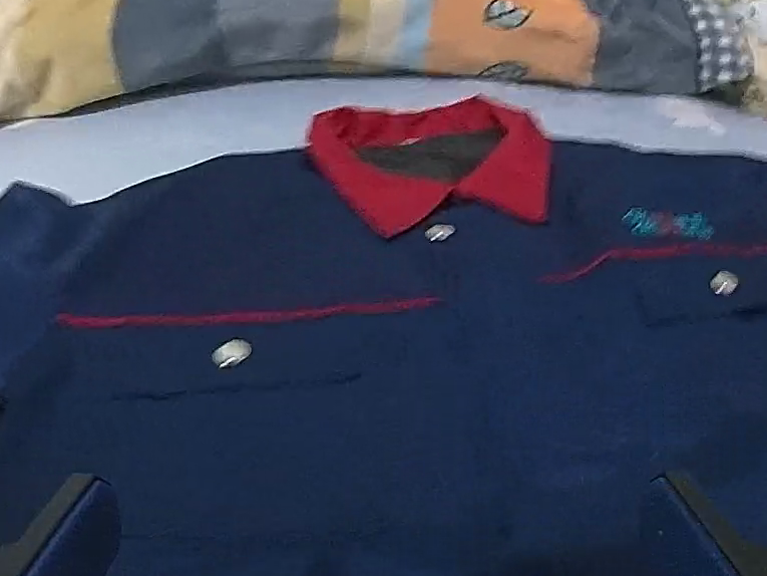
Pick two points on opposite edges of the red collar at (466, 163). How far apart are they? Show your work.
True size ≈ 16.1 cm
Edges: (325, 175), (550, 157)
Apparent size = √((550 − 325)² + (175 − 157)²) = 226 px
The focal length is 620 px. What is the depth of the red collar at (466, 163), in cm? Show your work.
Depth = focal length × true size / apparent size = 620 × 16.1 / 226 = 44.2 cm
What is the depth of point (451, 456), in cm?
24.8
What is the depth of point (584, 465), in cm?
24.1
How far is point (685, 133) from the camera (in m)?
0.531
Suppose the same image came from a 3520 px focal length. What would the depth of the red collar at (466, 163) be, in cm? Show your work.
Depth = focal length × true size / apparent size = 3520 × 16.1 / 226 = 250.8 cm
